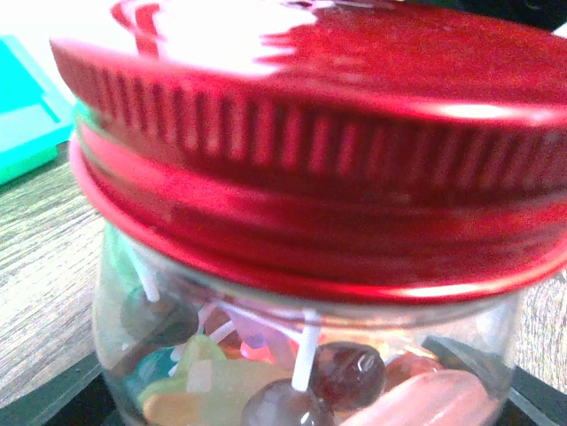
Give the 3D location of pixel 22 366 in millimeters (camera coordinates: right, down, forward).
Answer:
(-104, 59, 135)

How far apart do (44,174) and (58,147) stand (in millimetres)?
38

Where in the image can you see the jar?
(301, 373)

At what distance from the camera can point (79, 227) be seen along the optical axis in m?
0.20

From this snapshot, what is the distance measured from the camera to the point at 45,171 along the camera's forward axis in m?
0.24

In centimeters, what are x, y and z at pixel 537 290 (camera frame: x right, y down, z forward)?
(13.9, 4.1, 19.0)

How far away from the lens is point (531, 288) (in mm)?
191

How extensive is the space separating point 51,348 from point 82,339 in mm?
12

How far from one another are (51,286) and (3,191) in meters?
0.10

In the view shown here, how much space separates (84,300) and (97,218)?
0.06 m

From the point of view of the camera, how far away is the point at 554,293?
19.0 cm

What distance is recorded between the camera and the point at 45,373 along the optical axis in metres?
0.13

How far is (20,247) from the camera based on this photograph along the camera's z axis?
0.603 feet

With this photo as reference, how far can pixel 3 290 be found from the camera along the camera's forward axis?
0.16 meters

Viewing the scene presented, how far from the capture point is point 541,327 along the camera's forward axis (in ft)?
0.56
